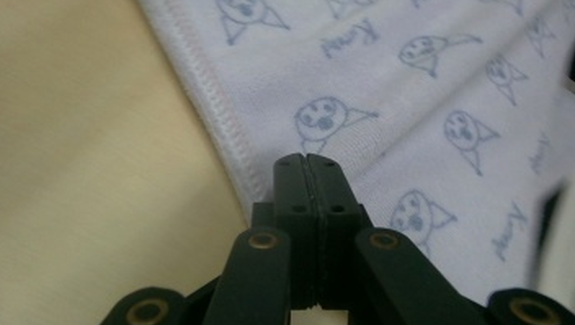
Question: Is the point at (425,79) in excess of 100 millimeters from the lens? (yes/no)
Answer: yes

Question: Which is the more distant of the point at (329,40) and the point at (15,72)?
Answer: the point at (329,40)

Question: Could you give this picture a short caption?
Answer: Black gripper above a patterned white cloth

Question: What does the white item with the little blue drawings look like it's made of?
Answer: Soft woven or knitted fabric

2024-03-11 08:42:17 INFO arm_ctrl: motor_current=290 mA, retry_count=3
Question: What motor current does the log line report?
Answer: 290 mA

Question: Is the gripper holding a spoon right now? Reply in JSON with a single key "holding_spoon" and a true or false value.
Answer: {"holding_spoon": false}

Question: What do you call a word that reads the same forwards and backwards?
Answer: A palindrome

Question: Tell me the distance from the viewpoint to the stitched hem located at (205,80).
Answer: approximately 133 millimeters

